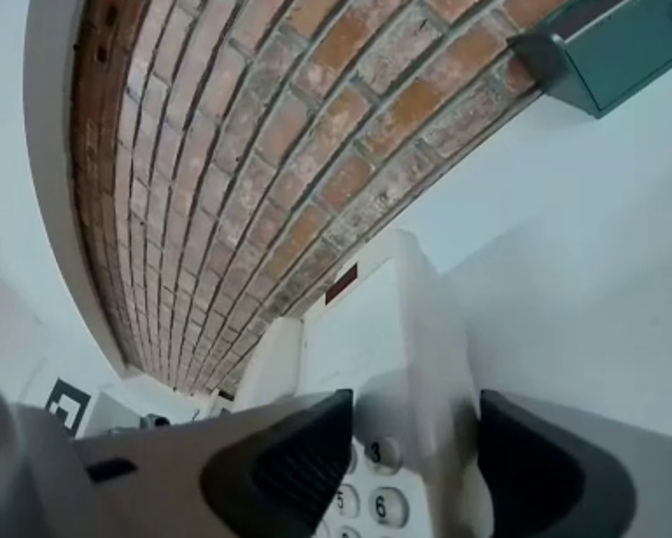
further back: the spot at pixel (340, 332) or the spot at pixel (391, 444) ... The spot at pixel (340, 332).
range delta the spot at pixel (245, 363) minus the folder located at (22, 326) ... Not in frame.
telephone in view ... Yes.
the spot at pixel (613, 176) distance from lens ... 103 mm.
